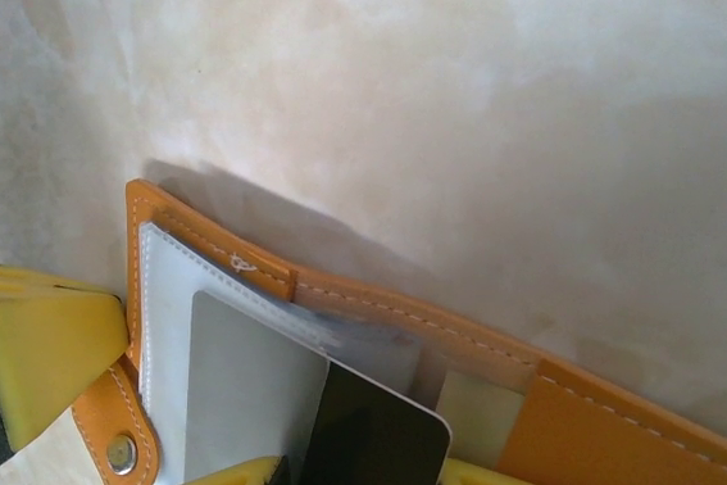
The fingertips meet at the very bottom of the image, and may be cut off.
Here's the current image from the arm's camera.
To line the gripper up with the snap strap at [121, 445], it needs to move 2.5 inches left.
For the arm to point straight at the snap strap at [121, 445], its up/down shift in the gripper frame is 1.0 inches down.
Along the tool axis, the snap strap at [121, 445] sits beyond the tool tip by 1.4 inches.
